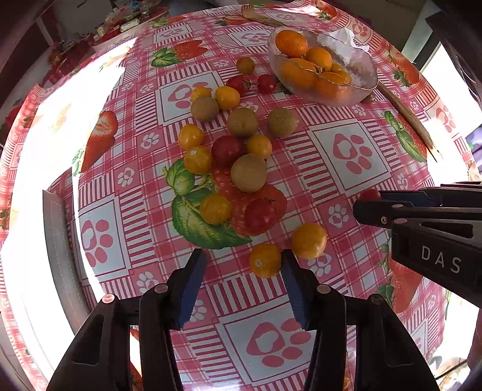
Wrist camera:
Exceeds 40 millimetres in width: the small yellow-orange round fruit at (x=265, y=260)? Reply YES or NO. NO
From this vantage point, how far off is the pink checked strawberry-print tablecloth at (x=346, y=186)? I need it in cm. 14.0 centimetres
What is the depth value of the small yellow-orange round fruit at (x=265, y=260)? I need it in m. 0.108 metres
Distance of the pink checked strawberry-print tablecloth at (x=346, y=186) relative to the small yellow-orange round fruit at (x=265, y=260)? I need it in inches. 3.7 inches
